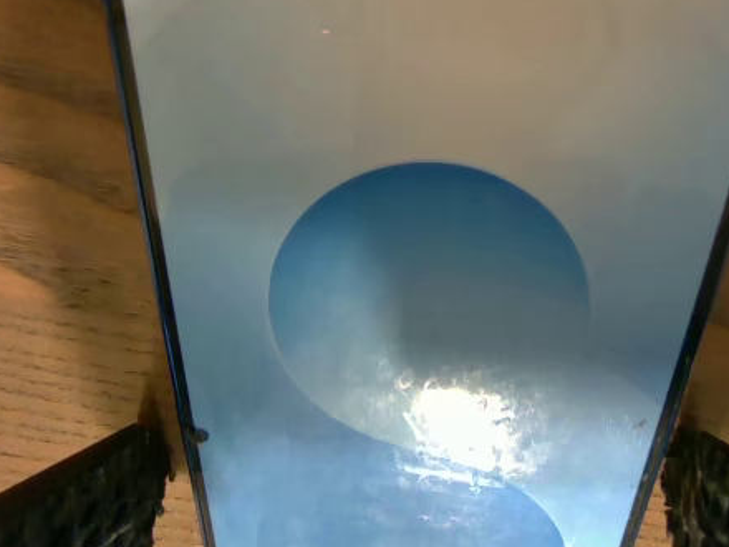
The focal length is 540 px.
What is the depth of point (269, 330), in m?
0.083
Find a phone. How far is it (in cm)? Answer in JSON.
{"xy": [443, 141], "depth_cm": 7.0}
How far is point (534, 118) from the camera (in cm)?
6.9
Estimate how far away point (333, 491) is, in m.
0.096
